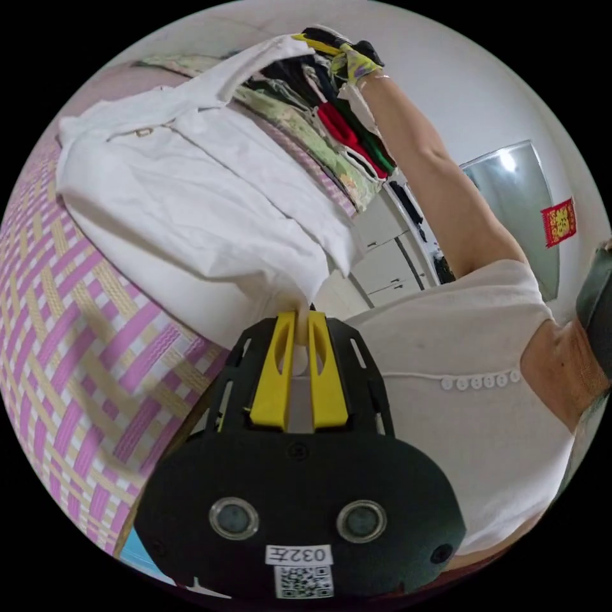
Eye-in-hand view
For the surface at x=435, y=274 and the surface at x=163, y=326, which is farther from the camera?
surface at x=435, y=274
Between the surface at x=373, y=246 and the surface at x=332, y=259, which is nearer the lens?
surface at x=332, y=259
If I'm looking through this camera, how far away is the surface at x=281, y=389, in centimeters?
7.2
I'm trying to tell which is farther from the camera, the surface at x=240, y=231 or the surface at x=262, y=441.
surface at x=240, y=231
